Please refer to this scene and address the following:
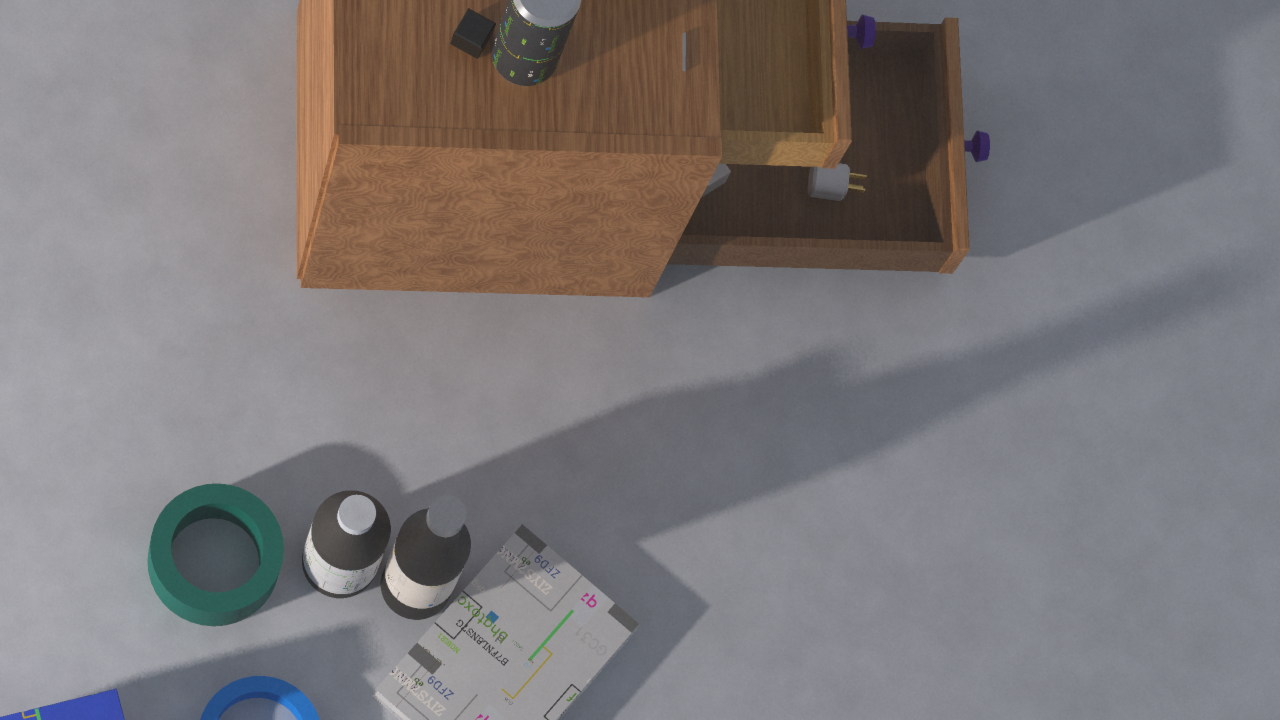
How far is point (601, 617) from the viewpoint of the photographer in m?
3.541

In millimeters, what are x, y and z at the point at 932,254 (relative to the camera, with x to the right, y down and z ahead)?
(253, -91, 3647)

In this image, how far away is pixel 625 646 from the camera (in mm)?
3564

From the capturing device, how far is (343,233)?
11.412ft

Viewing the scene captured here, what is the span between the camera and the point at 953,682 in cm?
360.0

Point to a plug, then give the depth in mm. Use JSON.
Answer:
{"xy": [832, 182], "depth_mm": 3667}

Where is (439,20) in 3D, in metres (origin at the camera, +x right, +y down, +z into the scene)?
(-0.158, -0.267, 3.319)

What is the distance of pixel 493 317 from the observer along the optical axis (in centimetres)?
363.2

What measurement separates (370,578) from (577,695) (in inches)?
7.80

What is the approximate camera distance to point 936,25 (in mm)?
3701

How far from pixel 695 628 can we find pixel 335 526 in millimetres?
348

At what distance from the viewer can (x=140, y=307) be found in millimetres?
3585

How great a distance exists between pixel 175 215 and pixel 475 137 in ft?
1.381

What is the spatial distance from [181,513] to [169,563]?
44 mm

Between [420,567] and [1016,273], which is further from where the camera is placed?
[1016,273]

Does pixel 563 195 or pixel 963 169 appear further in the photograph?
pixel 963 169

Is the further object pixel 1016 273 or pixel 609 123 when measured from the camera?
pixel 1016 273

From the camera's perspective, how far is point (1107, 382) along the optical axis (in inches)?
145.83
